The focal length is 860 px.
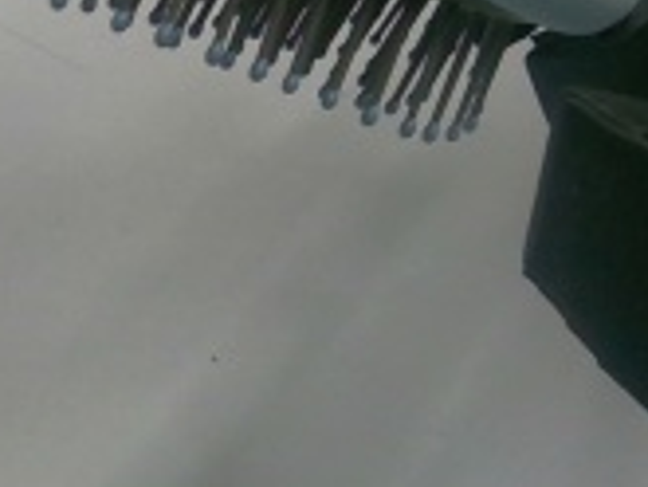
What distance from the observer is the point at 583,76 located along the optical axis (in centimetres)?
14.1

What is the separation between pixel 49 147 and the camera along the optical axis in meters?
0.222

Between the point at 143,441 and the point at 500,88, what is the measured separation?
18.9cm

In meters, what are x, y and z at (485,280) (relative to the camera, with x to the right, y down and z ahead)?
(0.041, 0.009, 0.243)

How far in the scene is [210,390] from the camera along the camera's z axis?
19.1 cm

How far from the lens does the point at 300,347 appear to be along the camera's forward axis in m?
0.207

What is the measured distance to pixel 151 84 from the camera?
25.2 cm

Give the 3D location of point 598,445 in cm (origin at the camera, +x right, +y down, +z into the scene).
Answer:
(6.1, 4.6, 21.8)

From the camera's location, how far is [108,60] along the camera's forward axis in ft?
0.832

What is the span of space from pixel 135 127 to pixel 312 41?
135 millimetres

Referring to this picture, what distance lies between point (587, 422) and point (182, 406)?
0.320 ft

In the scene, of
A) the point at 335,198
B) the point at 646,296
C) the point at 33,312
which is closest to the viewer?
the point at 646,296

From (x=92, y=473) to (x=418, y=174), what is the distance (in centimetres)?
13.7

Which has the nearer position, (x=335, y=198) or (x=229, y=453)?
(x=229, y=453)

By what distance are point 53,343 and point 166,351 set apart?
0.026m

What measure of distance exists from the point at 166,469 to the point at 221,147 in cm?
10.1

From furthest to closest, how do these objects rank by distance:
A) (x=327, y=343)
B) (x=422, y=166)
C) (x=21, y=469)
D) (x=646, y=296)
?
(x=422, y=166) > (x=327, y=343) > (x=21, y=469) > (x=646, y=296)

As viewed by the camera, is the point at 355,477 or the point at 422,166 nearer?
the point at 355,477

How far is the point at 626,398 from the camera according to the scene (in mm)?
231

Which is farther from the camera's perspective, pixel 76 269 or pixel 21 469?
pixel 76 269

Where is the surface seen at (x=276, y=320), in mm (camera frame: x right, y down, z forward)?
(-12, 18, 210)

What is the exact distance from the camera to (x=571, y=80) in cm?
14.2

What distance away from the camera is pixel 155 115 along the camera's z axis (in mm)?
244
